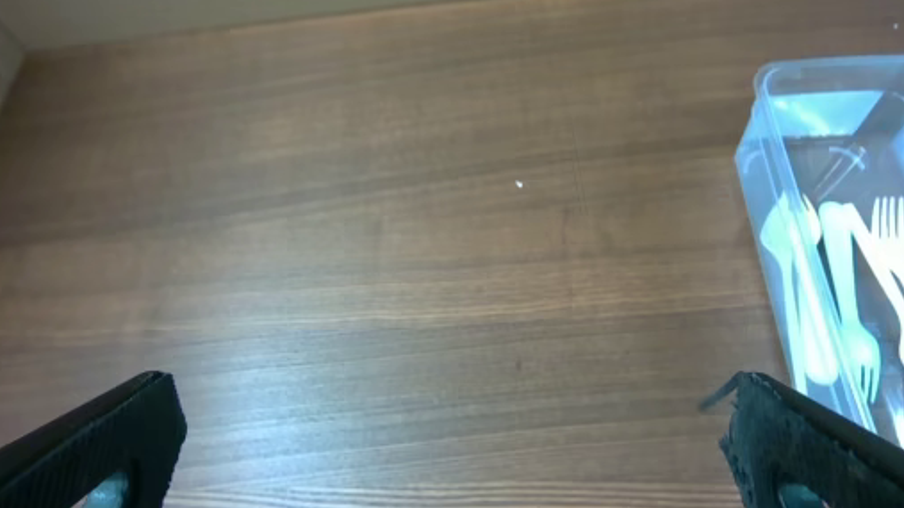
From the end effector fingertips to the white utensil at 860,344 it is 44 centimeters.
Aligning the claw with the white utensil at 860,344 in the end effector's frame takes 29 centimeters to the right and 21 centimeters down.
